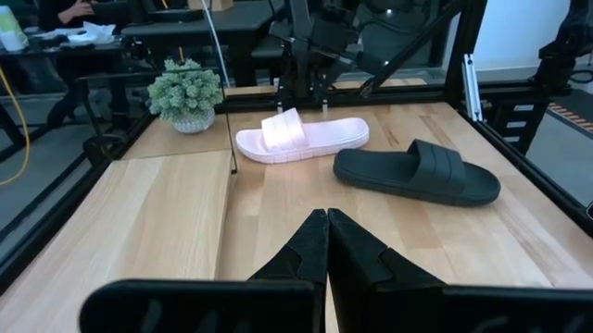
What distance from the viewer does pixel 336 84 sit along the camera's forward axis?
2.670ft

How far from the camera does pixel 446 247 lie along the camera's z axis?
372mm

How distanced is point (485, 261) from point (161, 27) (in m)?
1.106

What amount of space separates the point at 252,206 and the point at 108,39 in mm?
1932

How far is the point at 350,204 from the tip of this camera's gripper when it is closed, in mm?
343

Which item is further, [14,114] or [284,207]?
[14,114]

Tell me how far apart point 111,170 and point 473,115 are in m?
0.710

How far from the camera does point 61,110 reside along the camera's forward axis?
2.862 metres

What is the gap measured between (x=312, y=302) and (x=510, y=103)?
870mm

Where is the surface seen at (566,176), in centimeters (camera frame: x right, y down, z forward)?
(163.4, 3.9, 181.3)

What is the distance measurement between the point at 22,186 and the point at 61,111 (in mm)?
1115

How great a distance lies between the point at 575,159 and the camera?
1.951 m

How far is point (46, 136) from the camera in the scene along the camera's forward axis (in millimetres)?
2691

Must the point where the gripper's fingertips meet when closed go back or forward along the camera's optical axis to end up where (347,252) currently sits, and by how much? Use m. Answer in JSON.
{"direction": "back", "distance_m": 0.036}

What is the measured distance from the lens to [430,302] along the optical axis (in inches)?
1.50

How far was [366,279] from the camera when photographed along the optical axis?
6.1 centimetres

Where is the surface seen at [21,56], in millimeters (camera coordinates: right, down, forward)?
(-1755, -716, 1883)

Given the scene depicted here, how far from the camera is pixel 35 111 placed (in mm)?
3083

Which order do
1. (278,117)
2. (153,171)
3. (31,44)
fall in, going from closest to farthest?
(153,171), (278,117), (31,44)

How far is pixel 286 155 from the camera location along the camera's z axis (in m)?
0.537

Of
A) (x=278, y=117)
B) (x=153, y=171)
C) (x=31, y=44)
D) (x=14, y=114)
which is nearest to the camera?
(x=153, y=171)

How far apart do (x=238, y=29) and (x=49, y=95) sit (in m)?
3.432

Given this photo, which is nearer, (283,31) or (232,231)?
(232,231)

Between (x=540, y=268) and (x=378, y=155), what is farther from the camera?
(x=378, y=155)

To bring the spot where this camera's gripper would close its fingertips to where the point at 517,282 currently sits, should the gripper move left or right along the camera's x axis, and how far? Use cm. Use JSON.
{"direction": "right", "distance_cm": 23.1}

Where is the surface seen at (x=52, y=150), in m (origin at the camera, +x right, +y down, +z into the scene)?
(-2.054, -0.163, 2.471)

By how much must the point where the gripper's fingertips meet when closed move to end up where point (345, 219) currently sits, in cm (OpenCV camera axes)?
(0.4, -0.4, -1.6)
